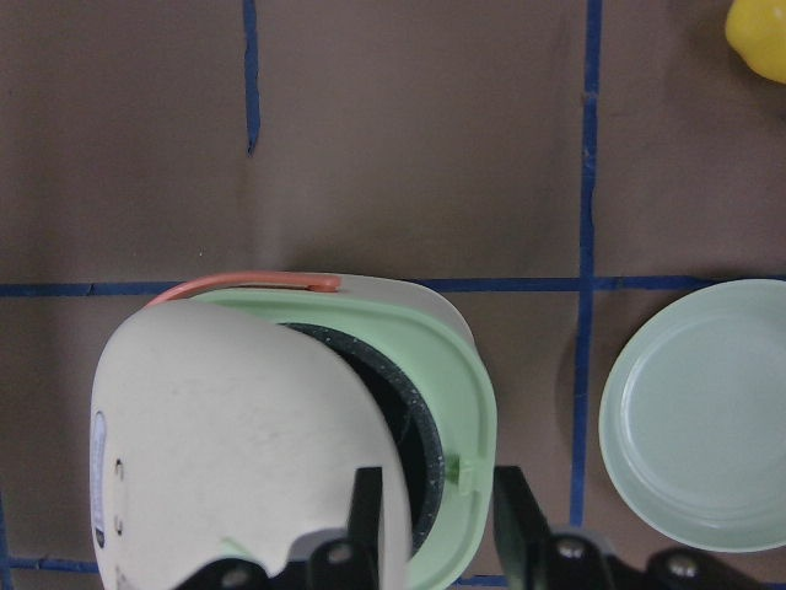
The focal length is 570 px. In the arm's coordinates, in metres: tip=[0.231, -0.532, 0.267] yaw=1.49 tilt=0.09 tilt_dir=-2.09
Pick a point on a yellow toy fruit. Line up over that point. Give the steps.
Yellow toy fruit: pixel (754, 21)
Going straight down, the gripper lands at: (441, 407)
Offset right in the picture ≈ 0.199 m
Offset up in the picture ≈ 0.209 m
Picture right, in the arm's axes = (cos(yaw), sin(yaw)) = (cos(1.49), sin(1.49)) = (0.081, 0.997)
Picture up, in the arm's axes = (-sin(yaw), cos(yaw)) = (-0.997, 0.081)
Move = offset right × picture right + offset up × picture up = 0.199 × (0.081, 0.997) + 0.209 × (-0.997, 0.081) = (-0.192, 0.215) m
New position = tip + move = (0.231, -0.532) + (-0.192, 0.215) = (0.039, -0.317) m
Distance to move = √((-0.192)² + 0.215²) = 0.288 m
Lined up to begin with (within 0.02 m)? 0.288 ≥ 0.02, so no
